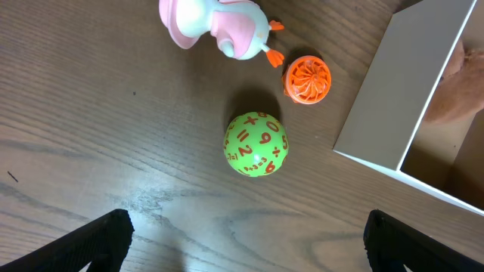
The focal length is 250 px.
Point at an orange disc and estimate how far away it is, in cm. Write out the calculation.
Position in the image: (306, 78)
Opposite edges: (293, 99), (322, 61)
Size in the image = sqrt((322 - 293)**2 + (99 - 61)**2) = 48 px
Actual size ~ 5.2 cm
Distance from the camera = focal length * actual size / size in the image = 250 * 5.2 / 48 = 27.1 cm
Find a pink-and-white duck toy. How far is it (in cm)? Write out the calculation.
Position in the image: (232, 18)
Opposite edges: (159, 12), (267, 34)
Size in the image = sqrt((267 - 159)**2 + (34 - 12)**2) = 110 px
Actual size ~ 10.1 cm
Distance from the camera = focal length * actual size / size in the image = 250 * 10.1 / 110 = 23.0 cm
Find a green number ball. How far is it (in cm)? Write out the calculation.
Position in the image: (255, 146)
Opposite edges: (249, 112), (261, 175)
Size in the image = sqrt((261 - 249)**2 + (175 - 112)**2) = 64 px
Actual size ~ 6.2 cm
Distance from the camera = focal length * actual size / size in the image = 250 * 6.2 / 64 = 24.2 cm
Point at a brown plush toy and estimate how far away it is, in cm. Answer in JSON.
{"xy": [457, 99], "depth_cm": 23.9}
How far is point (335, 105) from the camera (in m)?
0.30
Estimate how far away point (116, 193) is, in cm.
26.5
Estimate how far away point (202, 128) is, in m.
0.28
